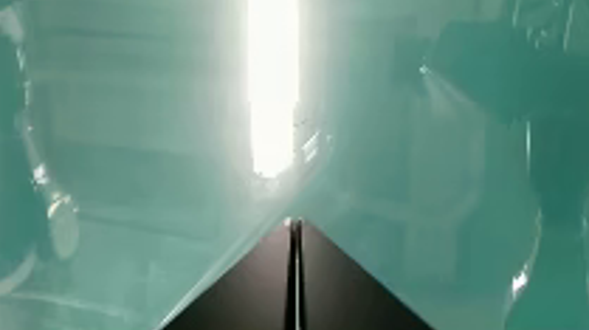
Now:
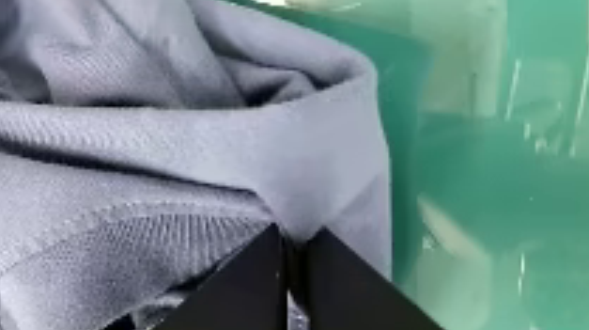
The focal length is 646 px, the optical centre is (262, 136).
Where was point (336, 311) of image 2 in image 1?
on the gripper
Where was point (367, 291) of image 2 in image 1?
on the gripper
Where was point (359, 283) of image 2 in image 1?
on the gripper
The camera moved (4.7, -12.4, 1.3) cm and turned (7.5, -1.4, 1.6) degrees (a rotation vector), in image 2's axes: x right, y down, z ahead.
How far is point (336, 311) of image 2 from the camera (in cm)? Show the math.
Match in image 1: it moves with the camera, so can't triangulate
Depth: about 11.4 cm
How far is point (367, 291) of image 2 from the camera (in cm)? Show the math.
Match in image 1: it moves with the camera, so can't triangulate
Depth: about 11.8 cm
